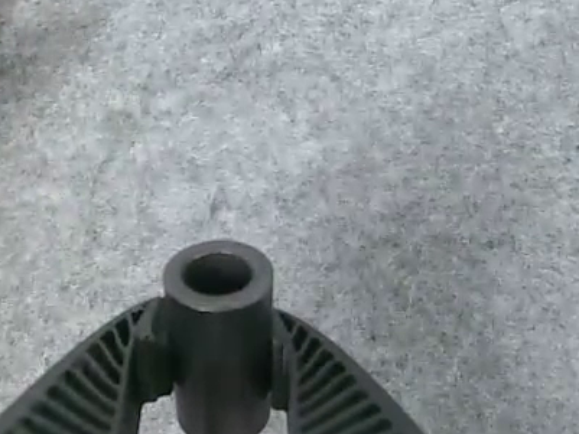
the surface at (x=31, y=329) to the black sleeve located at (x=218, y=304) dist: 6.8 inches.
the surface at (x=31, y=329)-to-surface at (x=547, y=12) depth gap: 1.6 inches.
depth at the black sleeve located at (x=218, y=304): 4.3 inches.
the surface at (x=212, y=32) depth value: 12.2 inches.
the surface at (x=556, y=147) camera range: 10.5 inches.
